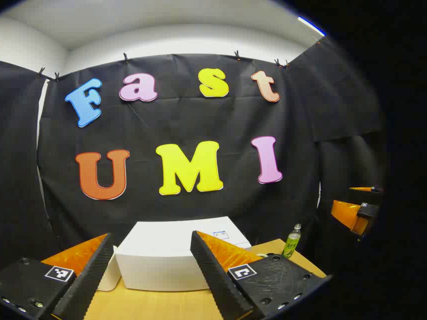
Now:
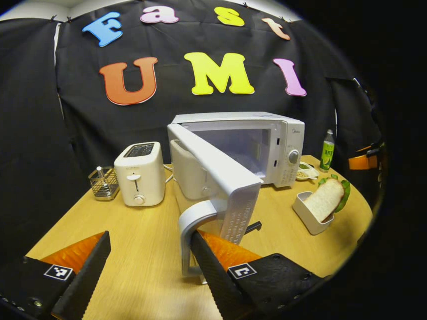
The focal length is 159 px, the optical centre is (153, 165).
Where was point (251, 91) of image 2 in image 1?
[220, 186]
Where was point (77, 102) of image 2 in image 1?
[55, 186]
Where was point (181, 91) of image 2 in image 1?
[150, 190]
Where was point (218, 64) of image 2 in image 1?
[189, 158]
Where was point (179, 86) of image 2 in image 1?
[148, 183]
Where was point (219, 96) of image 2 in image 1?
[186, 195]
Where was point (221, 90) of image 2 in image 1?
[189, 189]
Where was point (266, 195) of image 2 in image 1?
[206, 300]
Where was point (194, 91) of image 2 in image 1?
[161, 191]
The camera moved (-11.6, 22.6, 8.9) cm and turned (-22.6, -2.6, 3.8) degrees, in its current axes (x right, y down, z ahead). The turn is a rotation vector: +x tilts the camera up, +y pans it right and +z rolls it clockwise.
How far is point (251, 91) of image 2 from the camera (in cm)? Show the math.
Same point in image 1: (220, 186)
Lens distortion: too large to triangulate
Estimated depth ≈ 62.3 cm
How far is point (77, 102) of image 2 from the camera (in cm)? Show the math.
Same point in image 1: (55, 186)
Lens distortion: too large to triangulate
Estimated depth ≈ 68.1 cm
